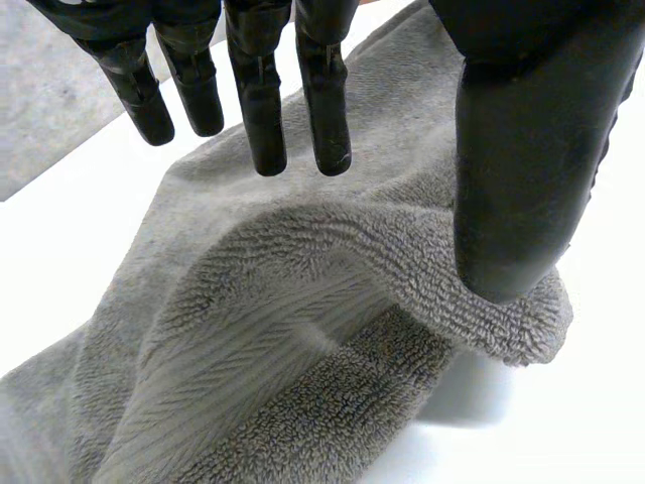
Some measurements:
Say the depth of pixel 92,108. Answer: It's roughly 69.5 cm from the lens.
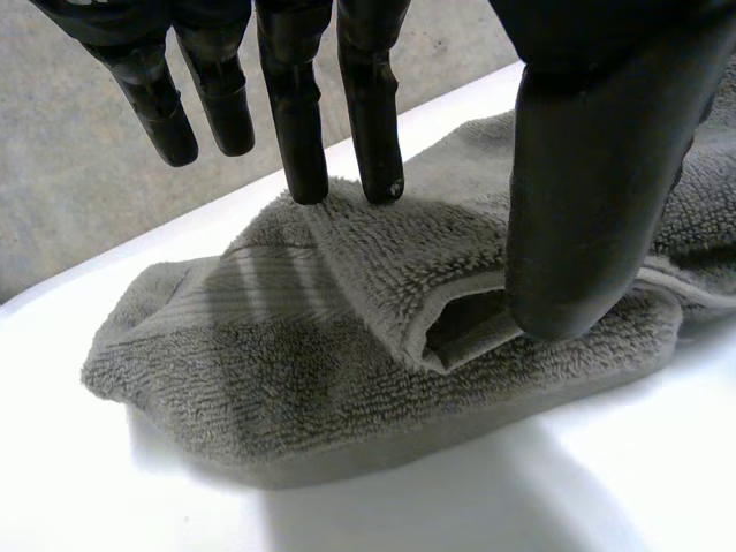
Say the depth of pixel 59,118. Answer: It's roughly 61.1 cm from the lens.
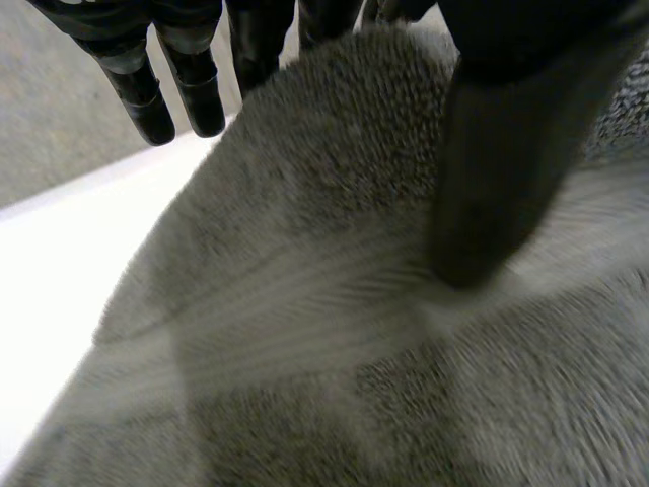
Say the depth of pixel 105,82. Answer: It's roughly 60.6 cm from the lens.
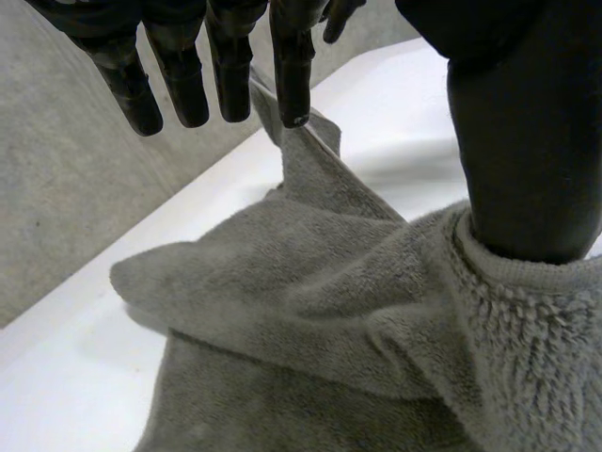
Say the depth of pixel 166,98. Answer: It's roughly 70.2 cm from the lens.
